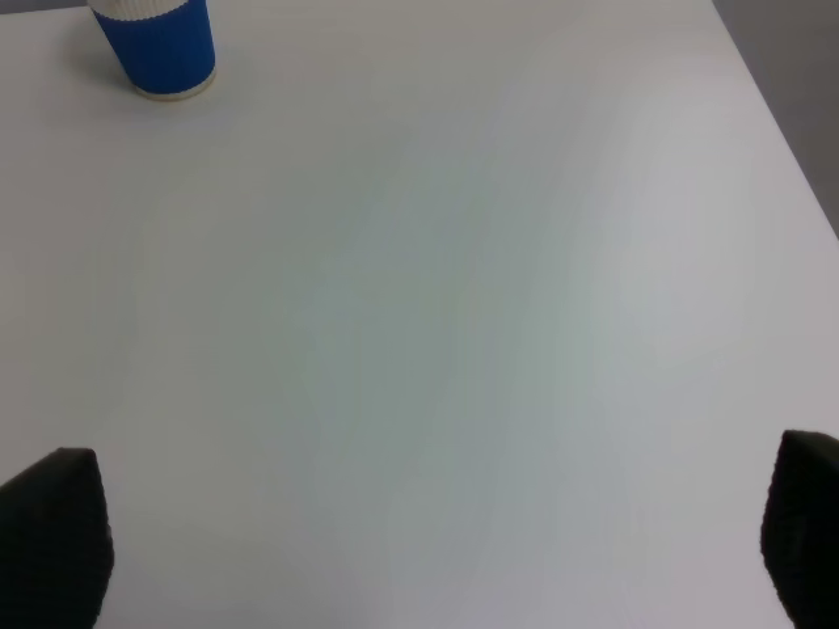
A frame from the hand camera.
gripper tip distance to the blue-sleeved cup seen at (155,46)	43cm
